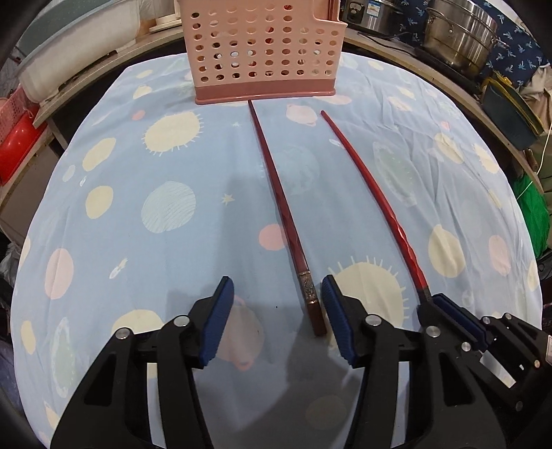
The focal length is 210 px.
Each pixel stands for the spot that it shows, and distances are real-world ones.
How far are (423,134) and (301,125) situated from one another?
163mm

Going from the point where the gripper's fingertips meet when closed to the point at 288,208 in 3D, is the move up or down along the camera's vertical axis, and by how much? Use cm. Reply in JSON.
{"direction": "up", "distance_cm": 4.6}

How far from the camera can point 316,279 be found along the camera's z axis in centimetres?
12.7

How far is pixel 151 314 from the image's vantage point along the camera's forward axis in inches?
4.29

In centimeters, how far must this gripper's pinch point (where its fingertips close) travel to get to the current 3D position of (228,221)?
5.1

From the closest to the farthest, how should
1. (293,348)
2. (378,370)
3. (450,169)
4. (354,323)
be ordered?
(378,370), (354,323), (293,348), (450,169)

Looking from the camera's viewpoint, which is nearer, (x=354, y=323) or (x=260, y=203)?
(x=354, y=323)

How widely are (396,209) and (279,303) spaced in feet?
0.387

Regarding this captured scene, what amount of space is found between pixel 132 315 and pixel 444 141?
1.241ft

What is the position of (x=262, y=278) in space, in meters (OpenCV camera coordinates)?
(-0.009, 0.033, 0.127)

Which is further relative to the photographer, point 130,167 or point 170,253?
point 130,167

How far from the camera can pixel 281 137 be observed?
0.187 meters

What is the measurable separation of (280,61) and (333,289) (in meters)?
0.236

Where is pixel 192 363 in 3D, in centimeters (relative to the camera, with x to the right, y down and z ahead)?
(-3.1, 5.1, 6.2)

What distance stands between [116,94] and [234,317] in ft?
1.339

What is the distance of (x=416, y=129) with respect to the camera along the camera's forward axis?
0.209 meters

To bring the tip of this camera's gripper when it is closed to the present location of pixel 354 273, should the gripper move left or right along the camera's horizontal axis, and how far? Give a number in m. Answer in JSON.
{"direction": "right", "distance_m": 0.051}

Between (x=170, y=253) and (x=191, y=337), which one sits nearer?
(x=191, y=337)

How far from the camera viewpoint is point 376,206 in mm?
155

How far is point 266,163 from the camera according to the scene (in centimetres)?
16.9

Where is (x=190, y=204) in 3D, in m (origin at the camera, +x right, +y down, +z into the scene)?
(-0.064, -0.015, 0.150)

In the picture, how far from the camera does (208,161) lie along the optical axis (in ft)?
0.564

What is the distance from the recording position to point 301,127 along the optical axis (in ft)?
0.641

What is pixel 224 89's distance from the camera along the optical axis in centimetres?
21.3

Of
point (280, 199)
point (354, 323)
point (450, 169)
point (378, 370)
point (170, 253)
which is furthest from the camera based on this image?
point (450, 169)

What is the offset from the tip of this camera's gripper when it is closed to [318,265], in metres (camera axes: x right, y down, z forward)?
(0.027, -0.009, 0.001)

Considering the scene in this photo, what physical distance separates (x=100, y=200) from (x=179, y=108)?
147 millimetres
